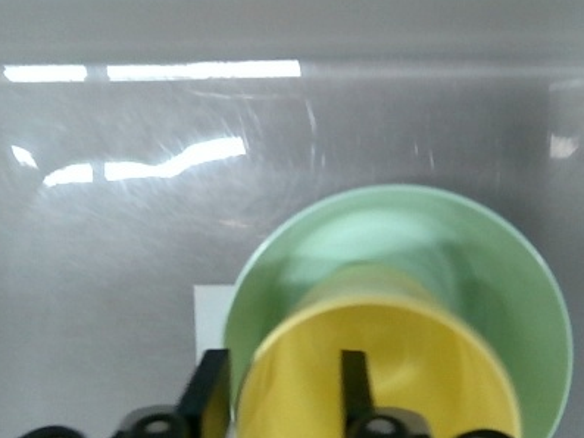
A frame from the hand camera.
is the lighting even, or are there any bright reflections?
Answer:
there are bright white reflections glaring off the shiny metal surface.
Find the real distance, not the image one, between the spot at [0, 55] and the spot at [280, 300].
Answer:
14.6 centimetres
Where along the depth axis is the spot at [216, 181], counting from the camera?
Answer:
23.5 centimetres
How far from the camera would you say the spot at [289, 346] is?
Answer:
20.5 centimetres
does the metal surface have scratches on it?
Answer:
yes, it does
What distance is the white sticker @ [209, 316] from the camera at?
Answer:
24.3 centimetres
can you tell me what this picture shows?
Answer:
a yellow cup held over a light green bowl or plate on a scratched, shiny metal surface, with black gripper parts at the bottom edge.
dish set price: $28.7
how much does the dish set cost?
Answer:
$28.7
